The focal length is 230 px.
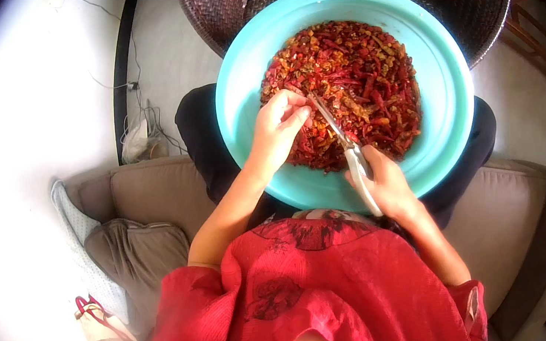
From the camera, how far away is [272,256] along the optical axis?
0.270 m

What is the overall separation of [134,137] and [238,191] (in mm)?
871

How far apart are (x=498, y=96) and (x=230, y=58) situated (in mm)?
1077

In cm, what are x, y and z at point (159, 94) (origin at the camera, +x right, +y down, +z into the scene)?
(-55.2, -37.0, 96.1)

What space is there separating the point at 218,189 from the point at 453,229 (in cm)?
54.4

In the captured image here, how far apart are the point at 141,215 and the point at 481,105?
36.38 inches

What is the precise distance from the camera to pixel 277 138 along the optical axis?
299 mm

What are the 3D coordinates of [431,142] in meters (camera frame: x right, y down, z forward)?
(0.259, -0.052, 0.309)

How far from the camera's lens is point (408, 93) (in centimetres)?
33.4

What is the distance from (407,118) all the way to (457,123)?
0.113 m

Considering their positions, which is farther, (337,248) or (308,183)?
(308,183)

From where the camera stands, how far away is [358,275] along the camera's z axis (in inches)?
9.11

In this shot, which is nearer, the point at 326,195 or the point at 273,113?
the point at 273,113

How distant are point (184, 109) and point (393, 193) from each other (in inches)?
15.50

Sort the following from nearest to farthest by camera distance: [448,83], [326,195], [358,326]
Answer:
[358,326] → [448,83] → [326,195]

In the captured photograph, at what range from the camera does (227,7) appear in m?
0.383

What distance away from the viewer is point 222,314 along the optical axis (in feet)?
0.602

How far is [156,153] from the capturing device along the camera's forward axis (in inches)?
36.13

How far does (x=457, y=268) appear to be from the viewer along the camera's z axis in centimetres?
26.4

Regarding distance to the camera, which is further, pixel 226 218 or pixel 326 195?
pixel 326 195

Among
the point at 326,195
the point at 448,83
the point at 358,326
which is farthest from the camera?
the point at 326,195

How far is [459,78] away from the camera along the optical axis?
0.202 metres

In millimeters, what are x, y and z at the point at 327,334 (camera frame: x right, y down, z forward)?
(46, 148, 163)
